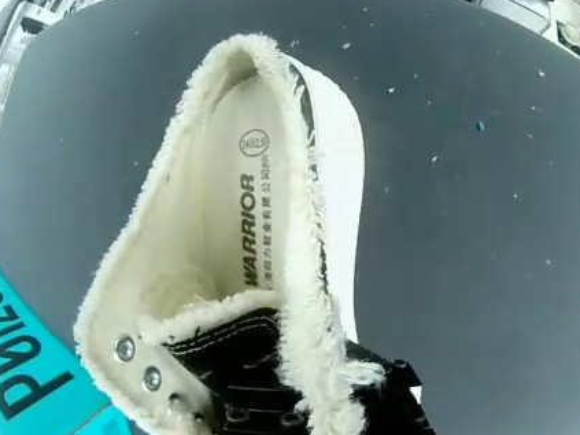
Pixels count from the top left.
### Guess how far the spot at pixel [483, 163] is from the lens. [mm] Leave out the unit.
128

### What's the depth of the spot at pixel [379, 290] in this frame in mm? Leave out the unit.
147

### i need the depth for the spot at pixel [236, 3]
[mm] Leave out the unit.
159

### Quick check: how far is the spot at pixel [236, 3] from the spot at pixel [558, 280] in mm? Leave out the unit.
278

